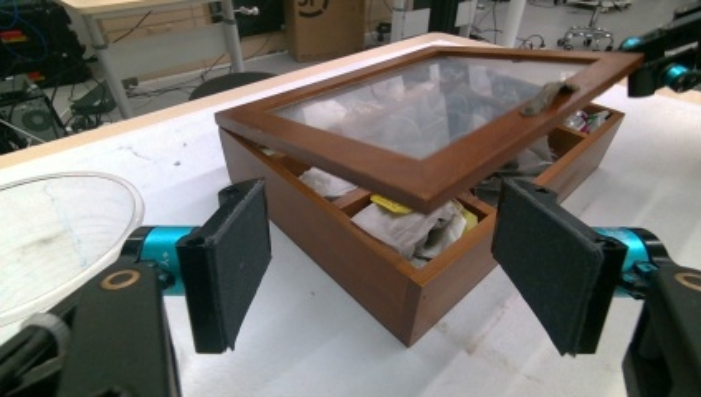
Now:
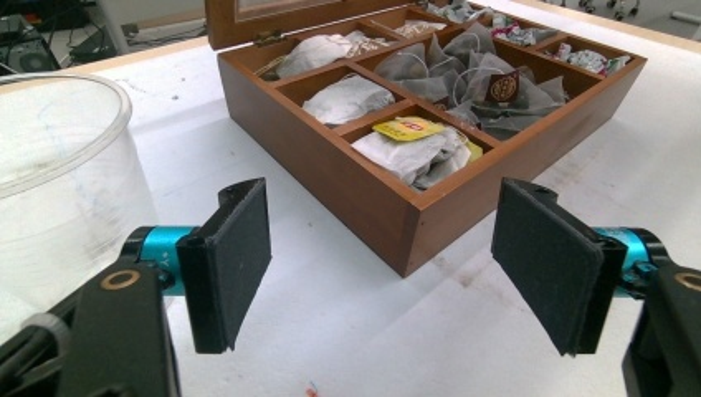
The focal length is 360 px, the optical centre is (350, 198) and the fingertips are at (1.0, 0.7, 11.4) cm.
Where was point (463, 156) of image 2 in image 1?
[459, 224]
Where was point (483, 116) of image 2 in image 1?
[475, 179]
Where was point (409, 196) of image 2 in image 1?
[409, 271]
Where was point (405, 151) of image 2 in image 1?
[403, 224]
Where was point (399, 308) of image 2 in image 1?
[405, 378]
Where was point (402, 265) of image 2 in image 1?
[406, 335]
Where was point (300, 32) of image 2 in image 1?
[296, 100]
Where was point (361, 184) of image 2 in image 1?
[362, 257]
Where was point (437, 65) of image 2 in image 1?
[428, 126]
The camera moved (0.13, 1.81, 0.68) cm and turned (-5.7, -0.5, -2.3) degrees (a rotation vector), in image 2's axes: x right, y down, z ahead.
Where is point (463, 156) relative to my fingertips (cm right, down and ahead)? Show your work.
Match in image 1: (459, 224)
Lens distortion: small
With the camera's turn undone = (459, 224) rotated by (5.7, 0.5, 2.3) degrees = (462, 193)
Parallax in y = 193 − 156 = 37 px
Pixels from centre = 193 − 198 = -5 px
Depth = (focal length × move down − pixels from centre × move ahead) ÷ parallax = (360 × 1.81 − (-5) × 0.68) ÷ 37 = (651.6 − (-3.4)) ÷ 37 = 655 ÷ 37 = 17.7 cm
Right of the camera = (x − centre x) × depth ÷ focal length = (463 − 350) × 17.7 ÷ 360 = 5.6 cm
Down from the camera = (y − centre y) × depth ÷ focal length = (156 − 198) × 17.7 ÷ 360 = -2.1 cm
Offset = (right, down, depth) − fingertips = (5.6, -2.1, 17.7) − (1.0, 0.7, 11.4) = (4.6, -2.8, 6.3) cm
Is that point where the fingertips would close? no
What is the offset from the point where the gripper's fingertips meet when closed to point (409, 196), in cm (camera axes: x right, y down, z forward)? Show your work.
Match in image 1: (409, 271)
Lens distortion: small
With the camera's turn undone = (409, 271) rotated by (5.7, 0.5, 2.3) degrees = (409, 237)
Parallax in y = 237 − 196 = 41 px
Pixels from centre = 237 − 198 = 39 px
Depth = (focal length × move down − pixels from centre × move ahead) ÷ parallax = (360 × 1.81 − 39 × 0.68) ÷ 41 = (651.6 − 26.52) ÷ 41 = 625.08 ÷ 41 = 15.2 cm
Right of the camera = (x − centre x) × depth ÷ focal length = (409 − 350) × 15.2 ÷ 360 = 2.5 cm
Down from the camera = (y − centre y) × depth ÷ focal length = (196 − 198) × 15.2 ÷ 360 = -0.1 cm
Offset = (right, down, depth) − fingertips = (2.5, -0.1, 15.2) − (1.0, 0.7, 11.4) = (1.5, -0.8, 3.8) cm
Is that point where the fingertips would close? no
